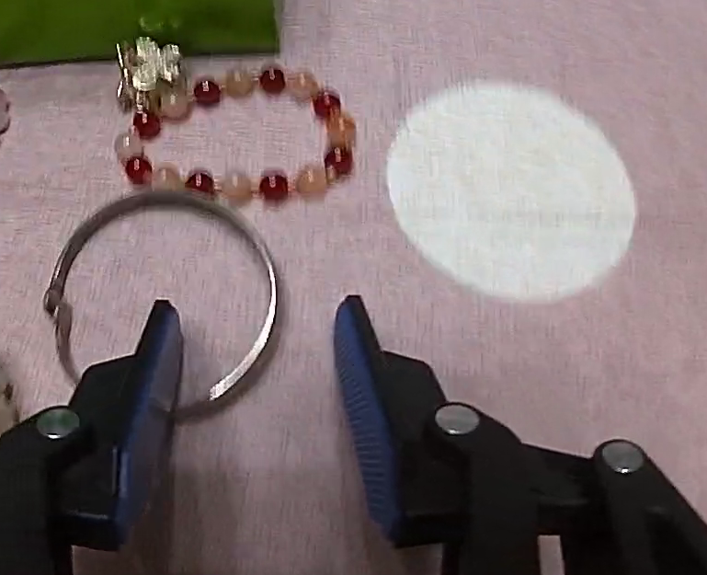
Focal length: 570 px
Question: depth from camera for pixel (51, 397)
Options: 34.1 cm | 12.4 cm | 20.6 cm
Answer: 12.4 cm

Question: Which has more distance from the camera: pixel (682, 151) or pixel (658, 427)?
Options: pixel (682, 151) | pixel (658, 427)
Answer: pixel (682, 151)

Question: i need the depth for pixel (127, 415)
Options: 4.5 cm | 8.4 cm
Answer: 8.4 cm

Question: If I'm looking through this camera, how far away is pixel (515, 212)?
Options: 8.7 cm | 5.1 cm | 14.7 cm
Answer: 14.7 cm

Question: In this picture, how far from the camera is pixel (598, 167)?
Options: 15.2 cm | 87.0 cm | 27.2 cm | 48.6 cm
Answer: 15.2 cm

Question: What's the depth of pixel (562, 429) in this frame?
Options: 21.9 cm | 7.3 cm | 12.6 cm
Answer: 12.6 cm

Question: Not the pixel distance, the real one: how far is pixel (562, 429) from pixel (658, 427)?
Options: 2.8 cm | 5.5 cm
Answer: 2.8 cm

